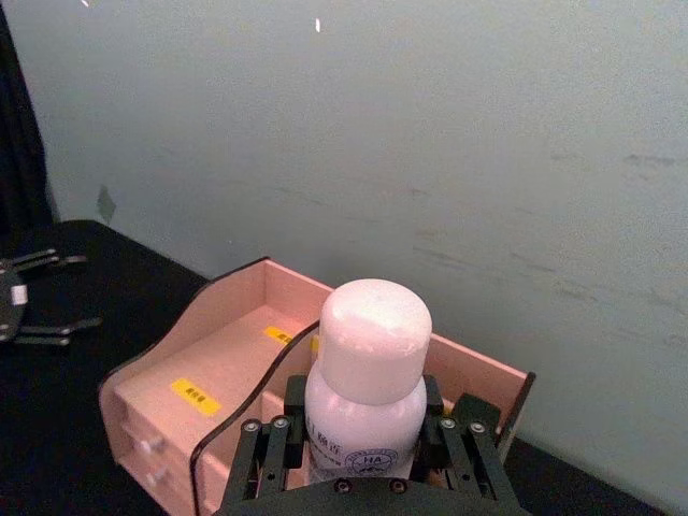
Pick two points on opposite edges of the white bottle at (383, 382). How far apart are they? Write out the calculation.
Real size ≈ 3.9 cm
Edges: (308, 378), (425, 385)
Apparent size = √((425 - 308)² + (385 - 378)²) = 117 px
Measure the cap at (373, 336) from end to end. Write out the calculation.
Real size ≈ 3.8 cm
Edges: (362, 403), (383, 279)
Apparent size = √((383 - 362)² + (403 - 279)²) = 126 px
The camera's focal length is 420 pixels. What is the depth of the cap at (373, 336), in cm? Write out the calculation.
Distance = focal length · real size / apparent size = 420 · 3.8 / 126 = 12.7 cm
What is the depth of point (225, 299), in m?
0.413
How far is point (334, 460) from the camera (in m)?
0.136
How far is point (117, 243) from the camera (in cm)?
74.9
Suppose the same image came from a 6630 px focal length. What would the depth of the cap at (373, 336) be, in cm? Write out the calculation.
Distance = focal length · real size / apparent size = 6630 · 3.8 / 126 = 200.0 cm
